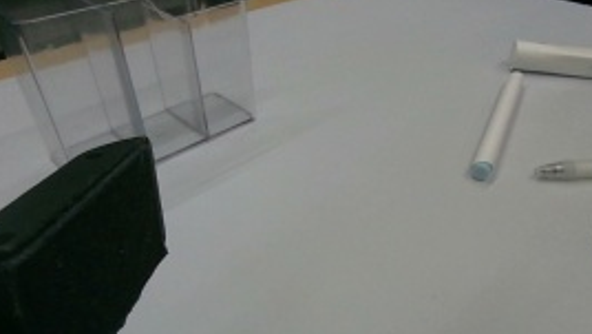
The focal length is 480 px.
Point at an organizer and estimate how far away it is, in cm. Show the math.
Pixel: (124, 40)
Opposite edges: (20, 85), (249, 43)
Size in pixels = sqrt((249 - 20)^2 + (85 - 43)^2) = 233 px
Real size: about 13.0 cm
Distance = focal length * real size / size in pixels = 480 * 13.0 / 233 = 26.8 cm
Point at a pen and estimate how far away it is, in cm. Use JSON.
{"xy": [582, 169], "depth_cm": 29.5}
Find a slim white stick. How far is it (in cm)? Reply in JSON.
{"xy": [506, 100], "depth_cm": 35.5}
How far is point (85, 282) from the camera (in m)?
0.069
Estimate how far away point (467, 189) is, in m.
0.287
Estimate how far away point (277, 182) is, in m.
0.292
